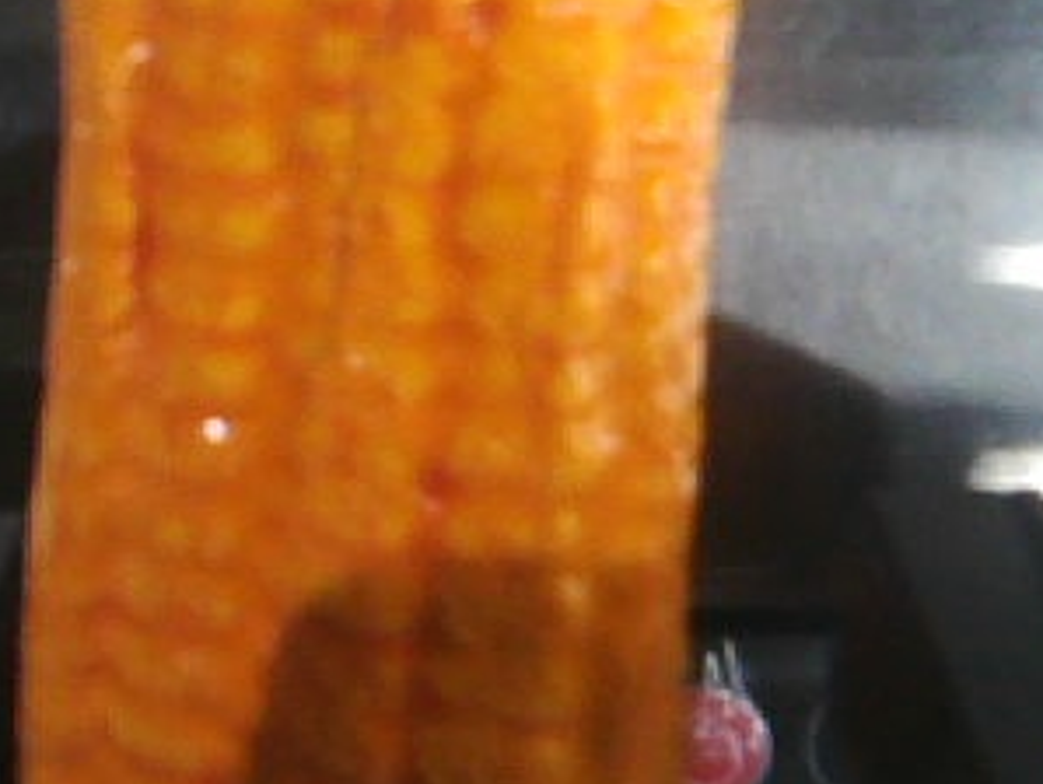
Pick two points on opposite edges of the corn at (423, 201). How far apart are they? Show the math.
Actual size ≈ 3.7 cm
Opposite edges: (59, 185), (706, 215)
Size in the image = sqrt((706 - 59)^2 + (215 - 185)^2) = 648 px
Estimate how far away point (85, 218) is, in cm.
9.7
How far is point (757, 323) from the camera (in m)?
0.131
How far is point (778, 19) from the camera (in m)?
0.127
